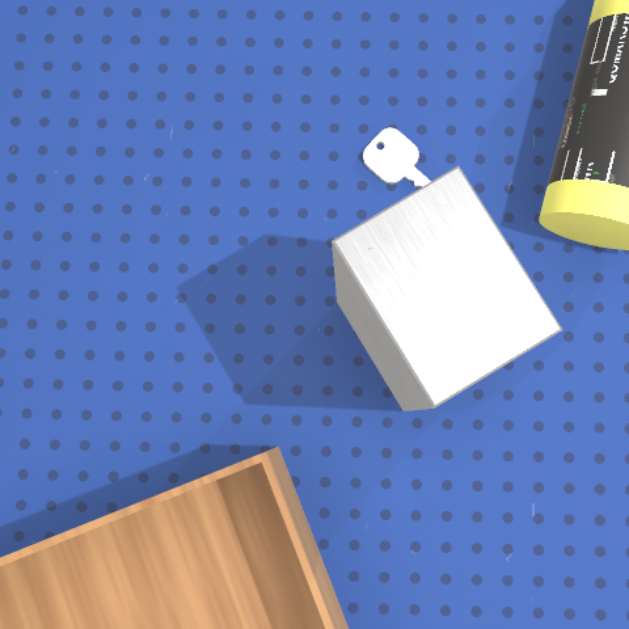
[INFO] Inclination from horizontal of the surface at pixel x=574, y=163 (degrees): 50°
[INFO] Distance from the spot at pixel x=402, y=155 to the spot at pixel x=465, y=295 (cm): 17.5 cm
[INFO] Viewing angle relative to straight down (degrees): 7°
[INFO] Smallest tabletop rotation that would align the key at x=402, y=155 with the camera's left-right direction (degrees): 43°
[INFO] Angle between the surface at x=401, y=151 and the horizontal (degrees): 0°
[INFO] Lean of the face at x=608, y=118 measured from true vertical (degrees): 63°
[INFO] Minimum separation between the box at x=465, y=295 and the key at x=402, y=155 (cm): 2.6 cm
